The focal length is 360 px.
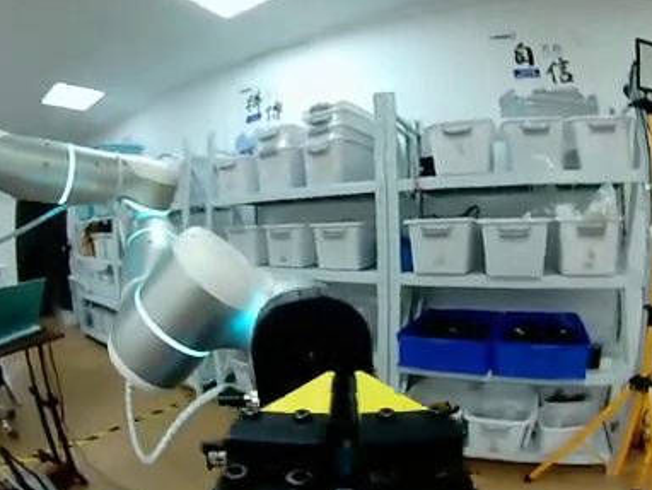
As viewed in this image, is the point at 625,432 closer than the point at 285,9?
Yes

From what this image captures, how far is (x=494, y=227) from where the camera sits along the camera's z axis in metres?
1.272

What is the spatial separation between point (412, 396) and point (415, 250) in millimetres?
746

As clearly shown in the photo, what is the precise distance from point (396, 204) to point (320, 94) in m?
1.229

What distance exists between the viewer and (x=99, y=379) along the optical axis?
244.4 cm

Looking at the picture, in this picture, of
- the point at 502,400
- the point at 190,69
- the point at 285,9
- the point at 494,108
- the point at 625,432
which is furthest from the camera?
the point at 190,69

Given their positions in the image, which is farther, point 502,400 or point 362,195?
point 362,195

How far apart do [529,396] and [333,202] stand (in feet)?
5.250

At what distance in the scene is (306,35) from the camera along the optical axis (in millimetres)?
2378

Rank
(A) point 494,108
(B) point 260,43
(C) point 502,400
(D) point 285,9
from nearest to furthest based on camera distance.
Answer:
1. (C) point 502,400
2. (A) point 494,108
3. (D) point 285,9
4. (B) point 260,43

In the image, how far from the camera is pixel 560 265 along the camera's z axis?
120.7cm

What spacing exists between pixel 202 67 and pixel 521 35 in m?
2.553

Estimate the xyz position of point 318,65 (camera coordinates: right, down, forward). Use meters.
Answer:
(-0.069, -1.290, 2.374)

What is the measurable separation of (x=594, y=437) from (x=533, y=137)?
1485mm

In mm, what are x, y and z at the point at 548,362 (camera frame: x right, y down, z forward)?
(871, 469, 1170)

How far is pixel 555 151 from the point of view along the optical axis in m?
1.237

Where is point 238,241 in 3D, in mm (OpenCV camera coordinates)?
(-529, -21, 2127)

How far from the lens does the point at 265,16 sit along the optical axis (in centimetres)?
209.0

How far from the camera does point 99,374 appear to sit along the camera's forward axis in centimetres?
255.3

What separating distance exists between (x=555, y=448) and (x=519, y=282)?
82.7cm

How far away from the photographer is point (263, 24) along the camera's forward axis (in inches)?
86.79

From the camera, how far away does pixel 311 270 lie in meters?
1.843

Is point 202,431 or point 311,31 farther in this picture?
point 311,31
